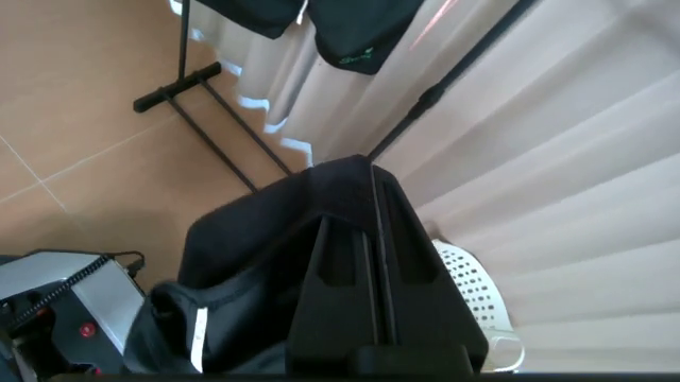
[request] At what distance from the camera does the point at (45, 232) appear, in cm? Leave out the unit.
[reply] 105.9
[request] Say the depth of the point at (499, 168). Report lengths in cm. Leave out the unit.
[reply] 92.1
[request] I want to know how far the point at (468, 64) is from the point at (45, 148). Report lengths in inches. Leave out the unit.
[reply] 52.1
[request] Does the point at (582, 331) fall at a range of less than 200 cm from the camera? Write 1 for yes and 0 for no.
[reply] 1
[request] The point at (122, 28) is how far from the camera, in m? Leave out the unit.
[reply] 1.433
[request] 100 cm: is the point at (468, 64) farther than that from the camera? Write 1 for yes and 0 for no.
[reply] 0
